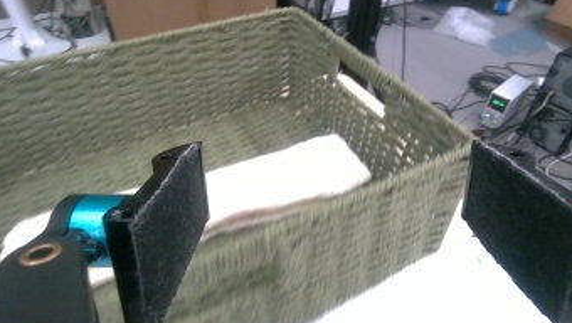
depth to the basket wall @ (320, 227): 202 mm
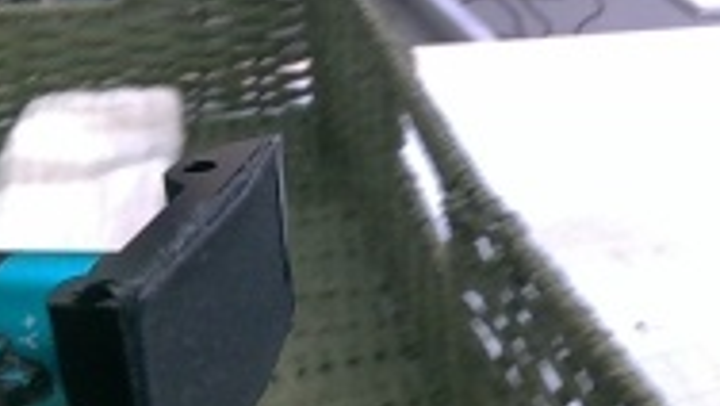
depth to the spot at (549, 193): 438 mm
